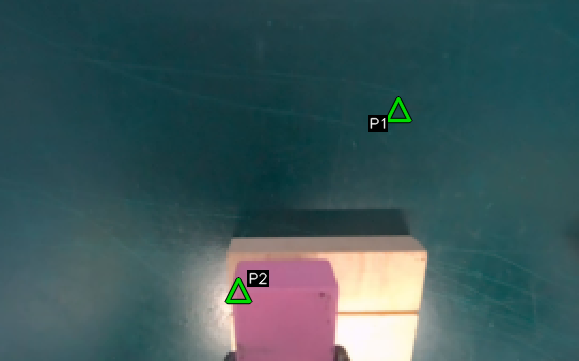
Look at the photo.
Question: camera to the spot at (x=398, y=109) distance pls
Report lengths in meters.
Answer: 0.109 metres

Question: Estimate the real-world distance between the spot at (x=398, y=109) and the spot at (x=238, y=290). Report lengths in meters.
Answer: 0.083 metres

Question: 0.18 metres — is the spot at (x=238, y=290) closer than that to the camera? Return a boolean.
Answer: true

